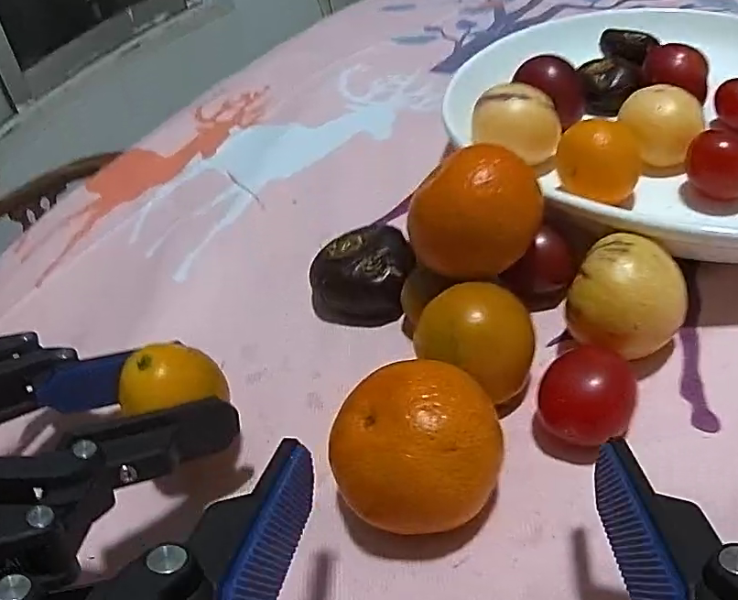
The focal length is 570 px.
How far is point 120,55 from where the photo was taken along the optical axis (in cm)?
118.7

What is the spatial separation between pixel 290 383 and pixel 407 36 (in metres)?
0.388

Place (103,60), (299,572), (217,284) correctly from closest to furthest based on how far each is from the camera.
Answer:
1. (299,572)
2. (217,284)
3. (103,60)

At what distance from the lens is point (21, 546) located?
0.094m

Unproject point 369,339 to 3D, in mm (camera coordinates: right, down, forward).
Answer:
(0, 15, 213)

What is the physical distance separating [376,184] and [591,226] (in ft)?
0.455

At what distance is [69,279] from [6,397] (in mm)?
168

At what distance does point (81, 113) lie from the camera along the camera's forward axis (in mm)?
1151

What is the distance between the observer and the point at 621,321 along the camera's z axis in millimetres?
153

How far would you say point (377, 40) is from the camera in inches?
18.95

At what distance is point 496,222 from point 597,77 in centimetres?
16.3

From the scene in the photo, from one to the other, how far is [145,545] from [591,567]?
0.143 meters

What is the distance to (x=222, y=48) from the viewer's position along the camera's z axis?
136.0 cm

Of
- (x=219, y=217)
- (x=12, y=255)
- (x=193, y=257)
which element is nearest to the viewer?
(x=193, y=257)

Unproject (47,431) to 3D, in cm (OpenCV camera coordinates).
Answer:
(-15.2, 5.9, 22.7)

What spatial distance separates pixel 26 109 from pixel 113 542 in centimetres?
126.9

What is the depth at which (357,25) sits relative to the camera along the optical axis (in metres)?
0.539

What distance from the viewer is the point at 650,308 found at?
0.150 m

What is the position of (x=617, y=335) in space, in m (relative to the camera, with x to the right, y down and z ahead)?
(0.073, 0.011, 0.155)

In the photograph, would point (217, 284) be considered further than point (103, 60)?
No

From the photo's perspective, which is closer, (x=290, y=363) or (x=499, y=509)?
(x=499, y=509)

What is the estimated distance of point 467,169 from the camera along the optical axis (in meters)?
0.167

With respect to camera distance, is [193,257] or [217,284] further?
[193,257]
